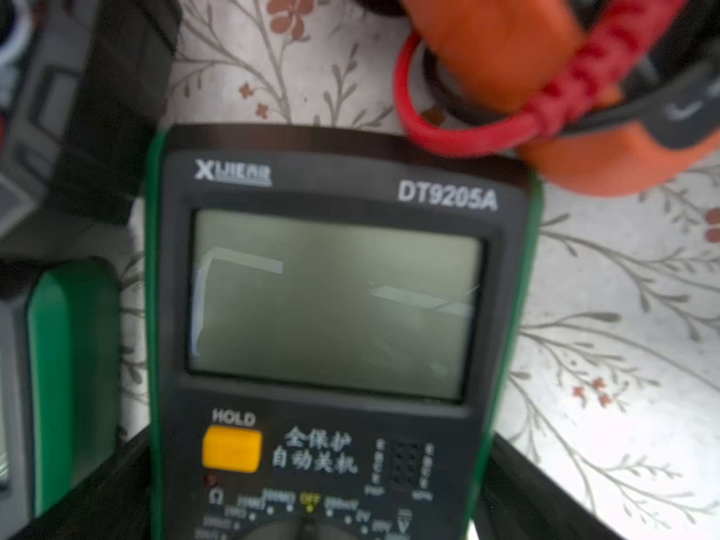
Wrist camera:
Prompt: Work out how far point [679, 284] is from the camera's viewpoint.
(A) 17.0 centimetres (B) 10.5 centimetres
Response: (B)

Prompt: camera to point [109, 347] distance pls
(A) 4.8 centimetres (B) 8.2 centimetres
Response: (B)

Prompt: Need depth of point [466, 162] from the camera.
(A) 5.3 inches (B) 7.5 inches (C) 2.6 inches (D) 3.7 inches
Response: (C)

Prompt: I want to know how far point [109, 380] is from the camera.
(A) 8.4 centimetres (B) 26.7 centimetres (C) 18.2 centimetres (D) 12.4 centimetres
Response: (A)

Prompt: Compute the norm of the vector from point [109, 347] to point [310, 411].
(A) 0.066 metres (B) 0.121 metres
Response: (A)

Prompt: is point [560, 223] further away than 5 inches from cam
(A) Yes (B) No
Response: (B)

